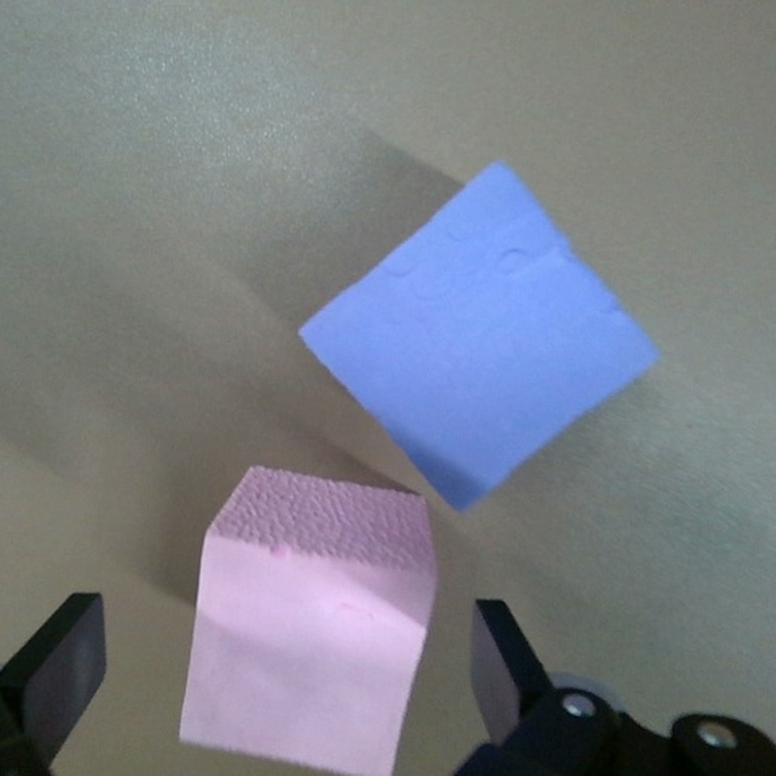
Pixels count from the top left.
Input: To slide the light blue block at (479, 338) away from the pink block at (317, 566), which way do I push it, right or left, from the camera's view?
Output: right
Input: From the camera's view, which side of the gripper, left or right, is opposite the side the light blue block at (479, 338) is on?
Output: left
